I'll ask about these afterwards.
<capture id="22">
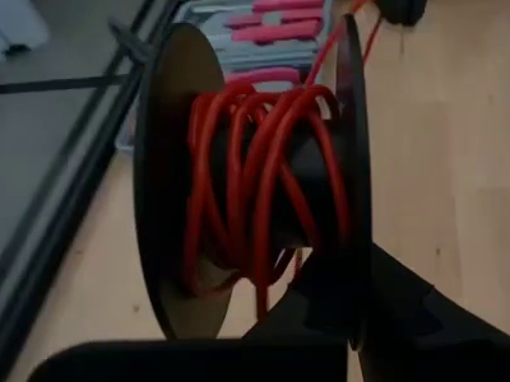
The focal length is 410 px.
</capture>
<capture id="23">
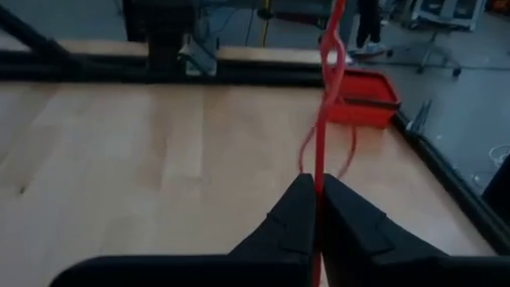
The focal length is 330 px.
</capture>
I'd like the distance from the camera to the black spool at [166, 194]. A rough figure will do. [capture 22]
10 centimetres
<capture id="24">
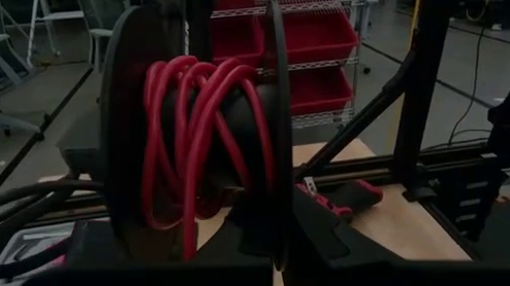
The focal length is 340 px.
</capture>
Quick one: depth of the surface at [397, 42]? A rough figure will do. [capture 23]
314 centimetres
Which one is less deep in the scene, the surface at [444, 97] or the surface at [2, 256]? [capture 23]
The surface at [2, 256]
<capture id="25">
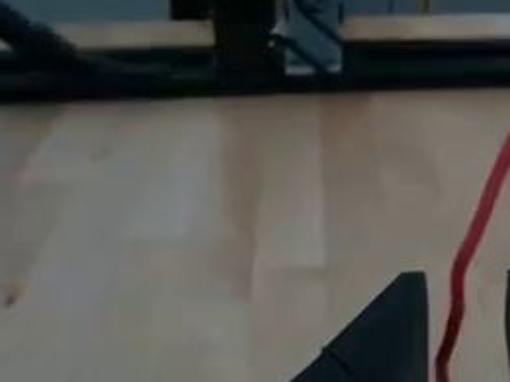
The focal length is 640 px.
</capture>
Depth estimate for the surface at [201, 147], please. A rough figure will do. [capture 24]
10 centimetres
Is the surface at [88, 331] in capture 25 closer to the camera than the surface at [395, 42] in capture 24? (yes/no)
Yes
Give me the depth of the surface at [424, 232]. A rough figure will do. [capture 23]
34 centimetres
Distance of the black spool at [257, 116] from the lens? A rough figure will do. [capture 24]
10 centimetres
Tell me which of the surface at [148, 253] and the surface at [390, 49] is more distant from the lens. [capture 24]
The surface at [390, 49]
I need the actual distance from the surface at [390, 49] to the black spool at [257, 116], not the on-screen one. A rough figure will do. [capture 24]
430 centimetres
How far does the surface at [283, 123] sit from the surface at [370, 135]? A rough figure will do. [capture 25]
7 centimetres
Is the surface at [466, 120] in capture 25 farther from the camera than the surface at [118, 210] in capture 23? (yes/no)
Yes
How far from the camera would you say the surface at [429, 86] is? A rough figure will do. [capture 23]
242 centimetres
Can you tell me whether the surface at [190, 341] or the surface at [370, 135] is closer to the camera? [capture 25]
The surface at [190, 341]
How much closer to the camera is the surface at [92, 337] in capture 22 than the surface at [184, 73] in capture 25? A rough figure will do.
22 centimetres
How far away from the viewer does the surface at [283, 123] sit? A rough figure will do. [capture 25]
52 centimetres
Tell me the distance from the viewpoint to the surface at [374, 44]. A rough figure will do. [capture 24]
417 centimetres
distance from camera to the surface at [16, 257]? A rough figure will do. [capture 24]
51 centimetres
